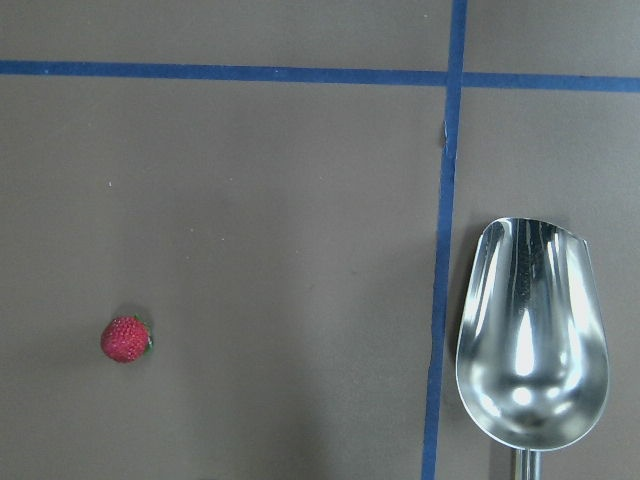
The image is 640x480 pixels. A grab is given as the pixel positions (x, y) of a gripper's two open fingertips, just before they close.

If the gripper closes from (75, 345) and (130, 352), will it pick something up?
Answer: No

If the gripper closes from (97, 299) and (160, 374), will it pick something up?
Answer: Yes

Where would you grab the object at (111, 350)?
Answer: [[112, 304], [153, 364]]

